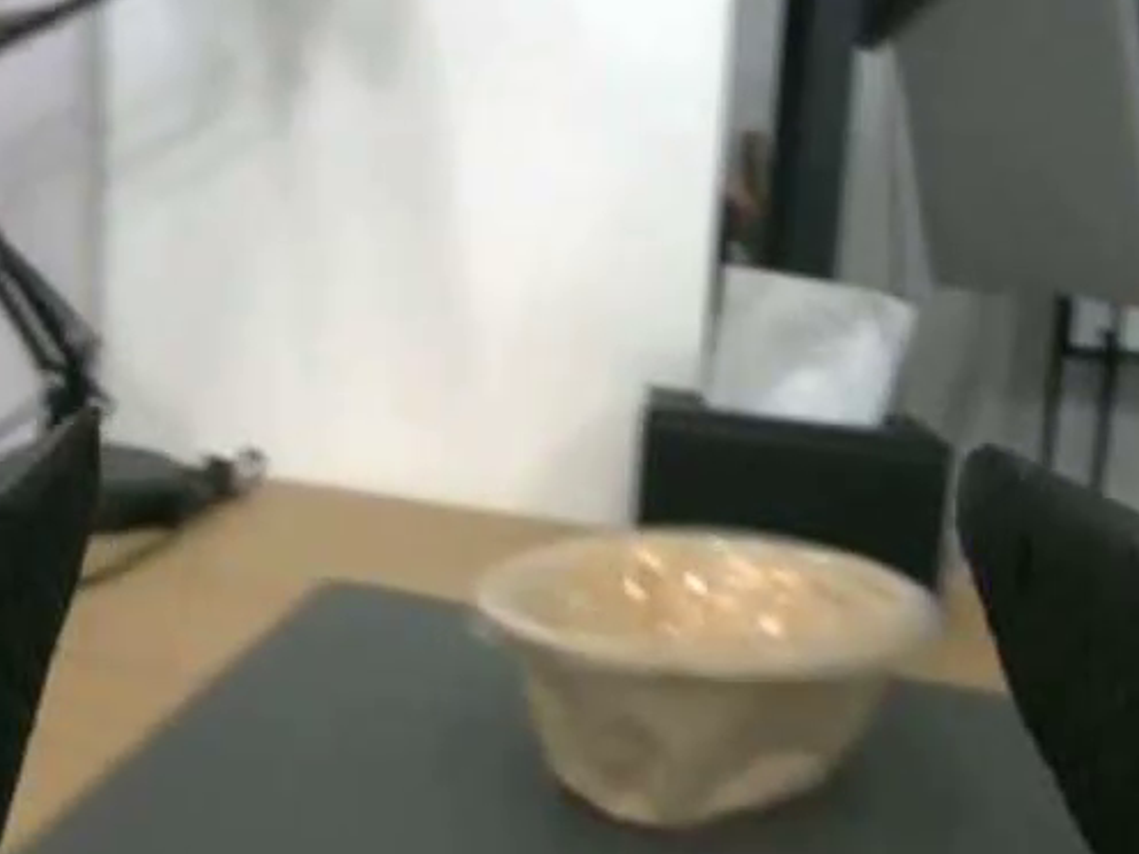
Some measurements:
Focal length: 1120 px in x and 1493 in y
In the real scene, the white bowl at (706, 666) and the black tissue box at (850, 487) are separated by 35.1 cm, point to point.
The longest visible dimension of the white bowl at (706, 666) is 18.3 cm.
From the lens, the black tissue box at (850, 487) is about 71.3 cm away.
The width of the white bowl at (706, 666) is 12.0 cm.
